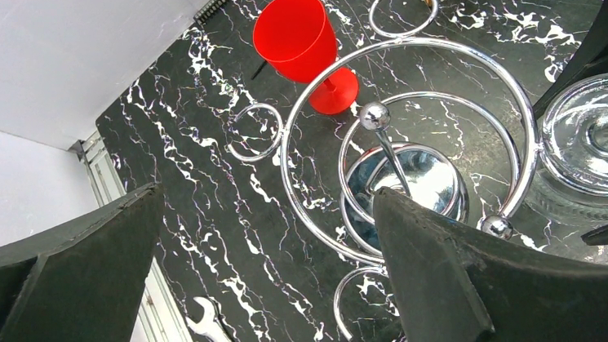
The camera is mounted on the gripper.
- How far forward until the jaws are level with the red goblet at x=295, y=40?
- 11.4 in
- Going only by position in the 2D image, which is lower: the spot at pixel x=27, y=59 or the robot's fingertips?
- the robot's fingertips
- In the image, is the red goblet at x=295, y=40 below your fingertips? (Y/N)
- N
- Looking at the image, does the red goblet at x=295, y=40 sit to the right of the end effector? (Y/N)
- Y
